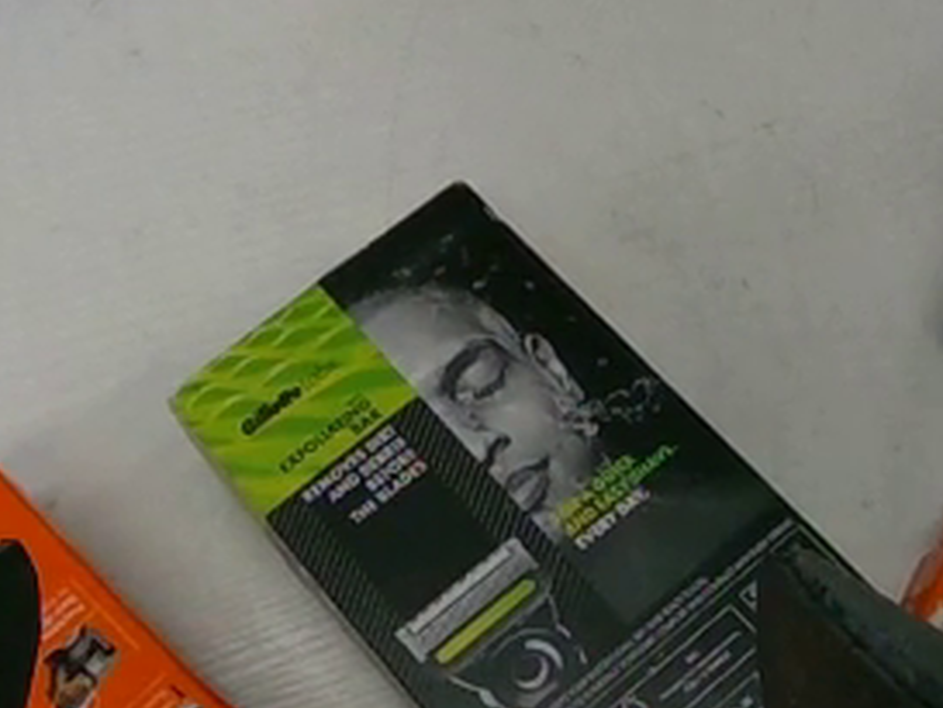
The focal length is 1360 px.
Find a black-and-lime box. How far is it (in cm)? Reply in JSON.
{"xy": [540, 540], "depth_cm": 31.7}
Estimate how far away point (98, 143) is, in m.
0.42
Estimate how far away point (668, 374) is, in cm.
40.0
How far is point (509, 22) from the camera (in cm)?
43.6
